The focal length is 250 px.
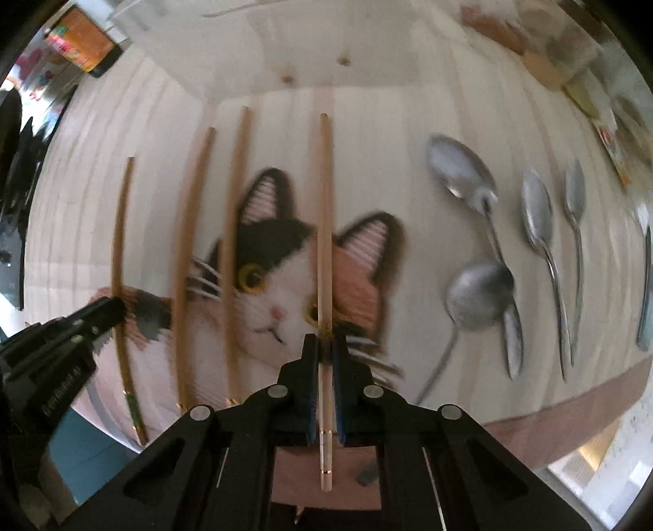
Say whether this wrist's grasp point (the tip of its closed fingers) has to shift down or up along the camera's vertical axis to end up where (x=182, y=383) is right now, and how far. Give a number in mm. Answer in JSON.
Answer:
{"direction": "down", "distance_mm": 37}

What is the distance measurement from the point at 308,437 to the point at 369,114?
179 mm

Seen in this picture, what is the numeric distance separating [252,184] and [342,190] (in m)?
0.055

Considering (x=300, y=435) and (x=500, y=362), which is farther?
(x=500, y=362)

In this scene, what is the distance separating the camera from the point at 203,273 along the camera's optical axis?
14.3 cm

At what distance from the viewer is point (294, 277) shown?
0.461 ft

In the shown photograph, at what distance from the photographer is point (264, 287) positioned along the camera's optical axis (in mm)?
141

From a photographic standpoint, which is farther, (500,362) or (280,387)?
(500,362)

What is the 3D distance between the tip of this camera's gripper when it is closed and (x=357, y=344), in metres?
0.018

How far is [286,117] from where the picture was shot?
145 mm

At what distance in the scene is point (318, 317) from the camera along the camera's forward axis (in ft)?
0.438

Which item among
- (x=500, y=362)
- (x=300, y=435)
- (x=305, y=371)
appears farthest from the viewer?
(x=500, y=362)

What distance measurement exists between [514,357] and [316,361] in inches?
5.22

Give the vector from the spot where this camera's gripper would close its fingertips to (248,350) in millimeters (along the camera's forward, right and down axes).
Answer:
(10, -47, 7)

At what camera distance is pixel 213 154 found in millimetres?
146

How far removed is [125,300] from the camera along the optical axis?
146 millimetres

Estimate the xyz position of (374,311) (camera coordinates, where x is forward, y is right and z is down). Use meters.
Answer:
(0.137, 0.027, 0.019)

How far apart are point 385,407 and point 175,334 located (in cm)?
14.0

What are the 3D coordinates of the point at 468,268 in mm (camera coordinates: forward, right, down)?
(135, 86, -5)

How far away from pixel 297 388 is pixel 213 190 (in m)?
0.130

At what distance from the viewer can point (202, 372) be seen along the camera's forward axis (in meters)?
0.141

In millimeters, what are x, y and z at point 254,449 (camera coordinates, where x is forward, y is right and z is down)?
(52, -19, 44)

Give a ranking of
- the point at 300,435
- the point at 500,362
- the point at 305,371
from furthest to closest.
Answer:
the point at 500,362 > the point at 305,371 > the point at 300,435

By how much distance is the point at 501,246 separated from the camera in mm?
134

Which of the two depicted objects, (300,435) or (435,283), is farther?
(435,283)

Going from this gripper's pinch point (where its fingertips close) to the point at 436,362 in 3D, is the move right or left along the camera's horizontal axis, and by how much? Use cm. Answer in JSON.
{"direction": "right", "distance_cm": 6.4}

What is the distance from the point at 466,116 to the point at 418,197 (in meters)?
0.088
